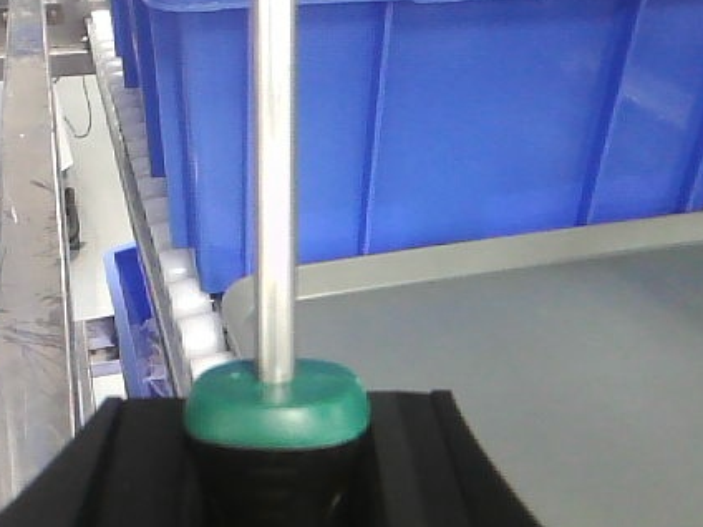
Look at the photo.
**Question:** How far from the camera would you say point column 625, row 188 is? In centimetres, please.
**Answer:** The z-distance from the camera to point column 625, row 188 is 49.3cm.

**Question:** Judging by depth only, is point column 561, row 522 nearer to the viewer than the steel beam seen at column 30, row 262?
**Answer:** Yep

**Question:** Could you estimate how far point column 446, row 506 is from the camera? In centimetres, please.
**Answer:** Point column 446, row 506 has a depth from the camera of 8.9cm.

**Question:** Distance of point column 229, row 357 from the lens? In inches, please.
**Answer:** The camera sees point column 229, row 357 at a depth of 15.3in.

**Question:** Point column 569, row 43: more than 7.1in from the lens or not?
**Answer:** Yep

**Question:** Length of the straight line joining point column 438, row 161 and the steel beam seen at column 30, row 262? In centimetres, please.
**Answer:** The vector from point column 438, row 161 to the steel beam seen at column 30, row 262 has a length of 22.1cm.

